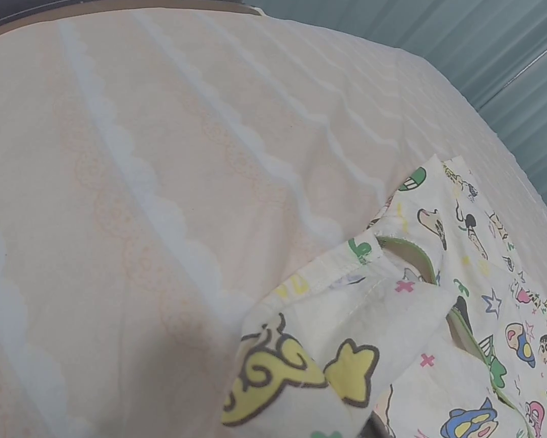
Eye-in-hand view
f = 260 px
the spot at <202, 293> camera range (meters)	0.114
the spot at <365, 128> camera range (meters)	0.274
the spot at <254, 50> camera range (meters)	0.282
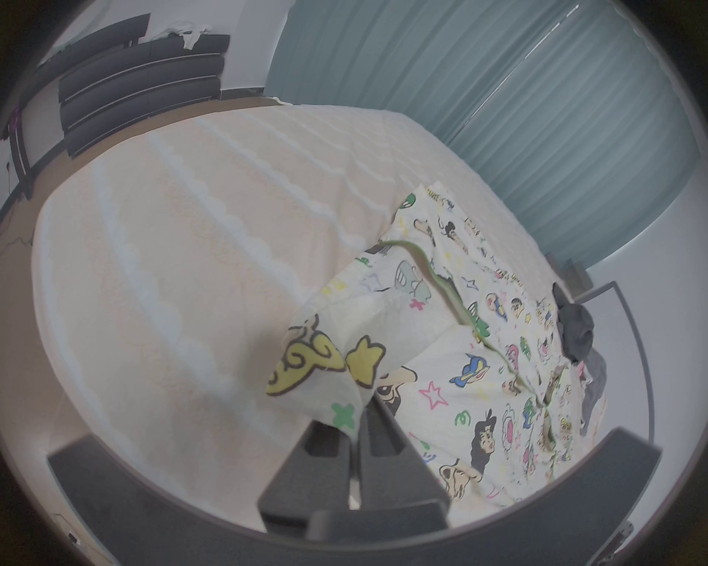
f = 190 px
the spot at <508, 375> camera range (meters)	0.190
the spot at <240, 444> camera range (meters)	0.076
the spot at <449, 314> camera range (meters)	0.188
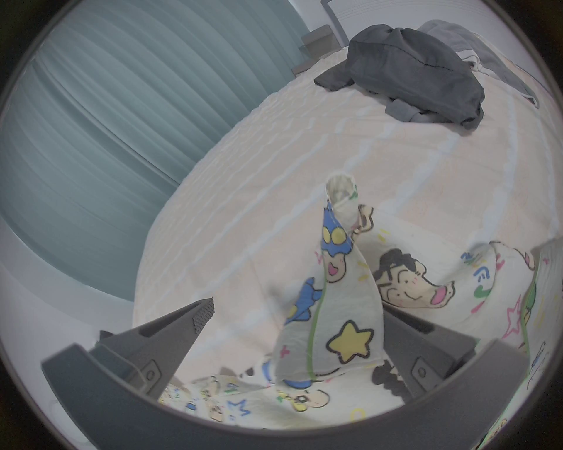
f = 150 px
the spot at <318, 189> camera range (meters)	0.176
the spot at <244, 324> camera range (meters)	0.143
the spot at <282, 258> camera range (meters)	0.159
